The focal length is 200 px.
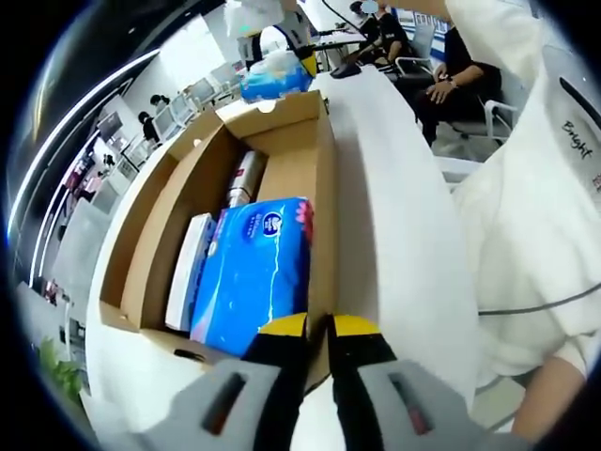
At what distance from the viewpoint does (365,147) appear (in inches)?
10.48

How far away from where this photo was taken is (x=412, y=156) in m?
0.235

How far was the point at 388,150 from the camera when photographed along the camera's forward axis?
252 mm

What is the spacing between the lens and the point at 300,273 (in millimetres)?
139

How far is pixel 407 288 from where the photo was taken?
0.159 meters

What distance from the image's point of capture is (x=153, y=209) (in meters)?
0.239

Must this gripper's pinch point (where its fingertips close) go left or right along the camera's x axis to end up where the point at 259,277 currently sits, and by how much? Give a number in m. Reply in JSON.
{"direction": "left", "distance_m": 0.037}

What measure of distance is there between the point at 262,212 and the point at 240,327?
0.308 feet

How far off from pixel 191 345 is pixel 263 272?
87mm

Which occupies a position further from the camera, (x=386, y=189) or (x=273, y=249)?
(x=386, y=189)

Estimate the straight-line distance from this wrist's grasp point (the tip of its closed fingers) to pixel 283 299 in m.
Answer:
0.019

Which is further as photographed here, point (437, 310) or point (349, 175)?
point (349, 175)

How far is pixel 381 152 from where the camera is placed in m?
0.253

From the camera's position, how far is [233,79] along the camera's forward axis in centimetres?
261.1

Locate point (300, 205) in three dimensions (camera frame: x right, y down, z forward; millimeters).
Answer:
(-12, -19, 162)

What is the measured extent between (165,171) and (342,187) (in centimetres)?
32.6

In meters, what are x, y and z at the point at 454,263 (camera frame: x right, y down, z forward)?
(0.134, 0.034, 0.155)

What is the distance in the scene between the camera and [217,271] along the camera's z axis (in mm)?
148

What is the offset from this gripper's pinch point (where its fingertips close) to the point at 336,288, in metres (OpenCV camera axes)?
(0.021, 0.002, 0.041)

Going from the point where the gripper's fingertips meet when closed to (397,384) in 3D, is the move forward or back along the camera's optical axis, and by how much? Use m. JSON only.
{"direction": "back", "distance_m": 0.078}

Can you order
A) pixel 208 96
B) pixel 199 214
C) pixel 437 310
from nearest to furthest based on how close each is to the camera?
pixel 437 310 < pixel 199 214 < pixel 208 96

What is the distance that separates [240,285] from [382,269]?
0.410 feet

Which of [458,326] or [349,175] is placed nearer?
[458,326]

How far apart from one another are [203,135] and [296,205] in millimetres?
245

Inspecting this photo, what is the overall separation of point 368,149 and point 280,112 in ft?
0.444

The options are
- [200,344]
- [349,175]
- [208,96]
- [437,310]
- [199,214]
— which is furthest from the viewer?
[208,96]

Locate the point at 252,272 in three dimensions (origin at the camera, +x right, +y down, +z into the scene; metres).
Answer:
(-0.046, 0.032, 0.138)
